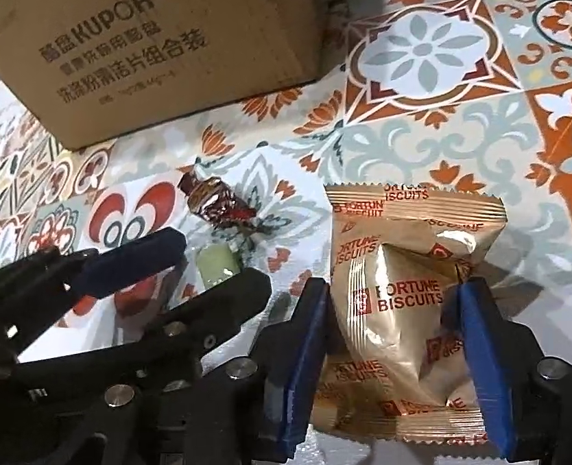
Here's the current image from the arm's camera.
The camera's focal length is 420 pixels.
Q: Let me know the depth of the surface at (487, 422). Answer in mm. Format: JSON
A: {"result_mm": 77}
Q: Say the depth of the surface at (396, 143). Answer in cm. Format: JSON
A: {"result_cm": 18.3}
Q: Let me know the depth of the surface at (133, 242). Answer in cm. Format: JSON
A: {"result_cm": 18.6}
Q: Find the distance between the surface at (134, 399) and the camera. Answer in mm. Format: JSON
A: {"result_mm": 80}
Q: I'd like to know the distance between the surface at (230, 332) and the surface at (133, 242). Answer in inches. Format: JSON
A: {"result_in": 2.9}
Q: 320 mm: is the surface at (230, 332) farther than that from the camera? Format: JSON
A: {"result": false}
